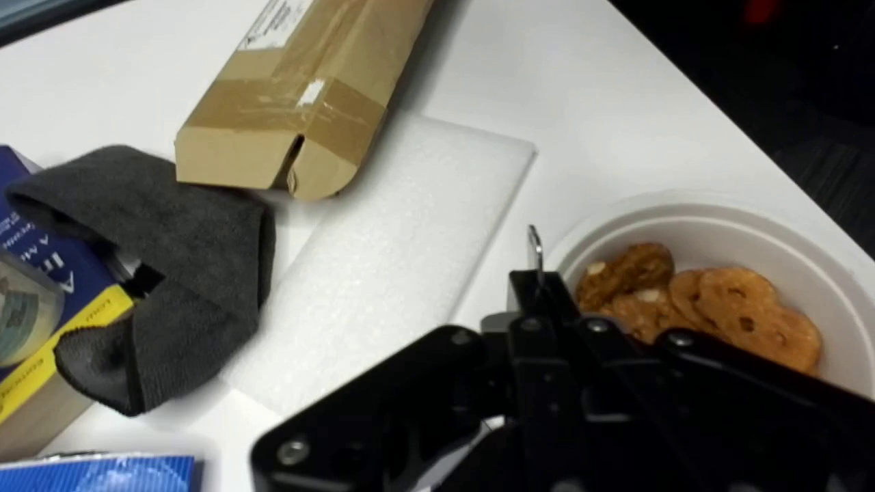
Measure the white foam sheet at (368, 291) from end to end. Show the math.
True span ~ 22.9 cm
Edges: (283, 414), (480, 130)
Span in the image = sqrt((480 - 283)**2 + (414 - 130)**2) = 346 px
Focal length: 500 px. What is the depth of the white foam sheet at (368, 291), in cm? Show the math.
Distance from the camera = focal length * true span / span in the image = 500 * 22.9 / 346 = 33.1 cm
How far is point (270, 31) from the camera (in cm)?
40.4
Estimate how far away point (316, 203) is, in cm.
37.2
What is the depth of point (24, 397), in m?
0.29
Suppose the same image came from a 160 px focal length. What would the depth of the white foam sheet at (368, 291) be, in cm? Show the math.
Distance from the camera = focal length * true span / span in the image = 160 * 22.9 / 346 = 10.6 cm
